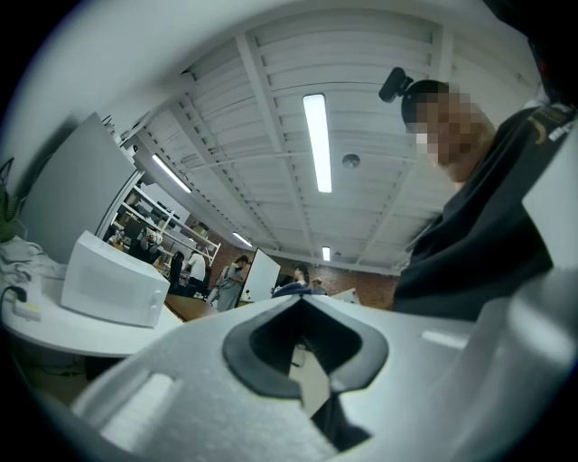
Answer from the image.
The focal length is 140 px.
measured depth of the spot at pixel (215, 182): 2.73 meters
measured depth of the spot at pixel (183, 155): 2.11 meters
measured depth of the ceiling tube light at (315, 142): 1.14 meters
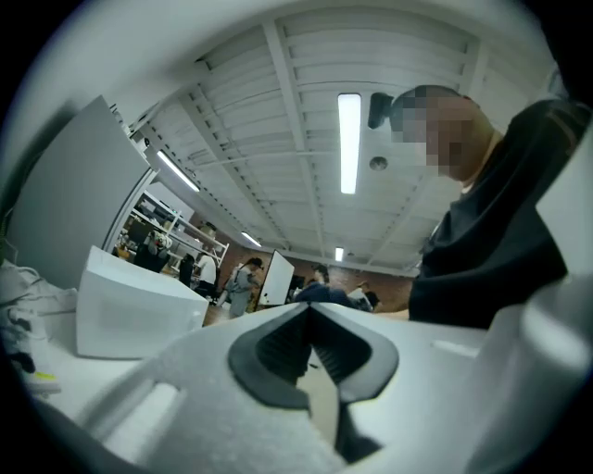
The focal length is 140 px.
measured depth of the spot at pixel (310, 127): 1.34 meters
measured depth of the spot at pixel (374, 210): 2.34 meters
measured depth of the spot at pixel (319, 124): 1.29 meters
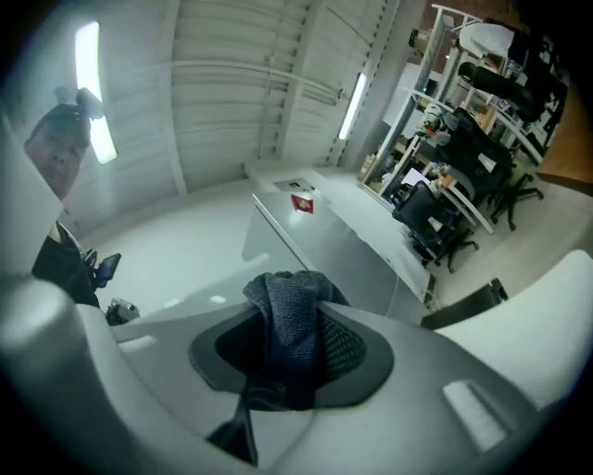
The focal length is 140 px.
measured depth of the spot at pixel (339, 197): 1.63 meters
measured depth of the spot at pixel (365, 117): 2.13 meters
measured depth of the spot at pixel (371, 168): 2.10 meters
